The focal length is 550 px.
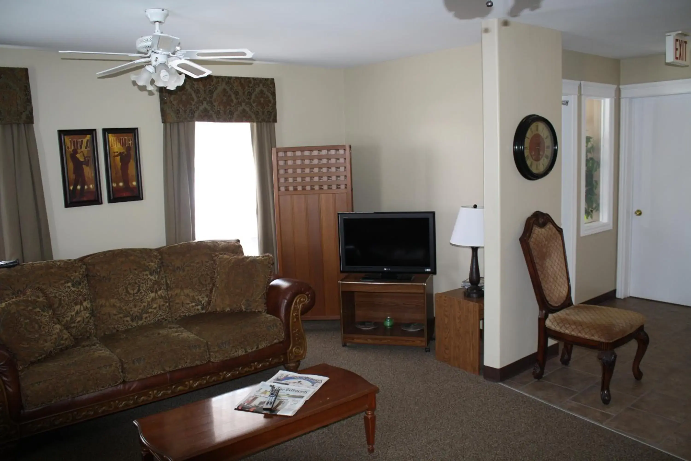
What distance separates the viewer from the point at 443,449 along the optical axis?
305cm

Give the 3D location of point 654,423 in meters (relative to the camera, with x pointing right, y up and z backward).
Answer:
(1.84, -1.15, -3.24)

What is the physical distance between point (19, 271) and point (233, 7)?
225 centimetres

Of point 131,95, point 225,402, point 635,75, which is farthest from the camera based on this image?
point 635,75

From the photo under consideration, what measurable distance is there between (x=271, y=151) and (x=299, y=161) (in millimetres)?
288

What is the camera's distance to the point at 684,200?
544 centimetres

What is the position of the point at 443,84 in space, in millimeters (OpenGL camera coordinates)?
(863, 1289, -4832)

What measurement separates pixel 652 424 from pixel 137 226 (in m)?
4.08

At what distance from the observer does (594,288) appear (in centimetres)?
562

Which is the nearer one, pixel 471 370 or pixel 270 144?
pixel 471 370

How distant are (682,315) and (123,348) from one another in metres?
4.99

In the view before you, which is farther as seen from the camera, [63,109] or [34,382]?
[63,109]

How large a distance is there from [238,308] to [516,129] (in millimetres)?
2445

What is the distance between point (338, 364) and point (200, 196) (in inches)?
79.6

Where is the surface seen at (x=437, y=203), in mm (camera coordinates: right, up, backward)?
(843, 249, -5016)

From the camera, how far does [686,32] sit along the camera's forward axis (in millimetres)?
4219

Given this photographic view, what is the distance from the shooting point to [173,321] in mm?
4113

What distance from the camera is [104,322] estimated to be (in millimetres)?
3871

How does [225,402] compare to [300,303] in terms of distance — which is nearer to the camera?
[225,402]

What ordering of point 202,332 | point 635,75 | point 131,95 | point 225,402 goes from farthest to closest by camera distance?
point 635,75, point 131,95, point 202,332, point 225,402

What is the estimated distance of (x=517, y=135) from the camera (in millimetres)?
3838

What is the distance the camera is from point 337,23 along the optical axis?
3.68 m

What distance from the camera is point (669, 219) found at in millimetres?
5566
